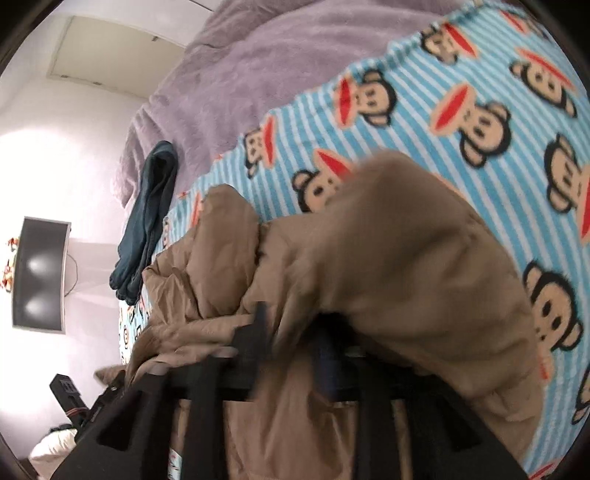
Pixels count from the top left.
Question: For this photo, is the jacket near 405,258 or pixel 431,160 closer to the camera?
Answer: the jacket near 405,258

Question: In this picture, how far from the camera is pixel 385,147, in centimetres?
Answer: 17 cm

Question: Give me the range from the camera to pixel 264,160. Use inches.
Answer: 10 in

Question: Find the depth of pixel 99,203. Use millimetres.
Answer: 1238 mm

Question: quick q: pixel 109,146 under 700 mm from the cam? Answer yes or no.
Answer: no

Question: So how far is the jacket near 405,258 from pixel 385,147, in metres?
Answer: 0.15 m

